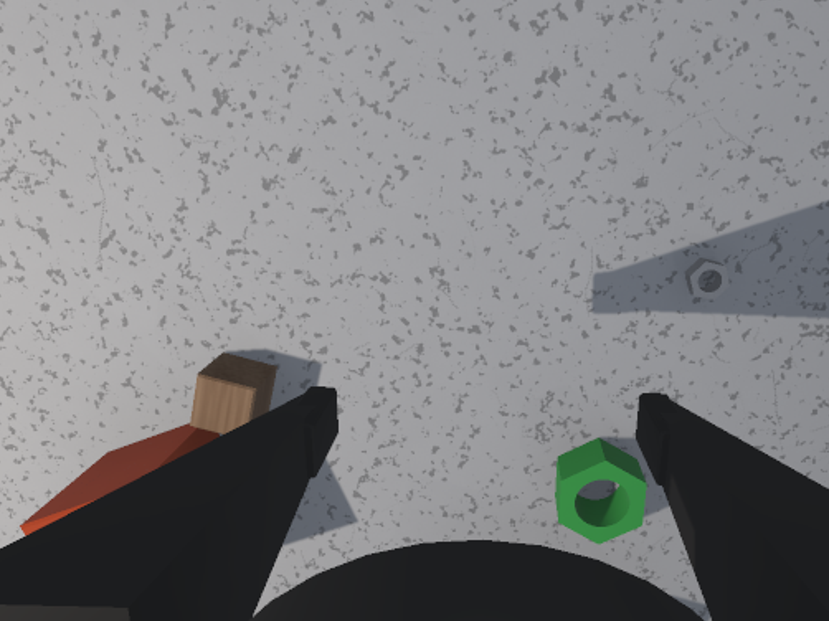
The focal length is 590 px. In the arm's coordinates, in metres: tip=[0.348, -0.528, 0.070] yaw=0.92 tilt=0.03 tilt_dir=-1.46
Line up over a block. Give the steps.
Block: pixel (232, 393)
Going straight down, the gripper lands at: (493, 315)
Offset right in the picture ≈ -0.093 m
Offset up in the picture ≈ -0.024 m
Picture right, in the arm's axes = (cos(yaw), sin(yaw)) = (cos(0.92), sin(0.92)) = (0.606, 0.796)
Picture up, in the arm's axes = (-sin(yaw), cos(yaw)) = (-0.796, 0.606)
Move = offset right × picture right + offset up × picture up = -0.093 × (0.606, 0.796) + (-0.024) × (-0.796, 0.606) = (-0.037, -0.089) m
New position = tip + move = (0.348, -0.528) + (-0.037, -0.089) = (0.311, -0.617) m
Distance to move = √((-0.037)² + (-0.089)²) = 0.096 m
Lined up to begin with (within 0.02 m)? 0.096 ≥ 0.02, so no
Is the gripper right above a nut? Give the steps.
Nut: pixel (715, 286)
Going straight down, the gripper lands at: (493, 315)
Offset right in the picture ≈ 0.080 m
Offset up in the picture ≈ 0.014 m
Picture right, in the arm's axes = (cos(yaw), sin(yaw)) = (cos(0.92), sin(0.92)) = (0.606, 0.796)
Picture up, in the arm's axes = (-sin(yaw), cos(yaw)) = (-0.796, 0.606)
Move = offset right × picture right + offset up × picture up = 0.080 × (0.606, 0.796) + 0.014 × (-0.796, 0.606) = (0.037, 0.072) m
New position = tip + move = (0.348, -0.528) + (0.037, 0.072) = (0.385, -0.456) m
Distance to move = √(0.037² + 0.072²) = 0.081 m
Lined up (within 0.02 m)? 0.081 ≥ 0.02, so no
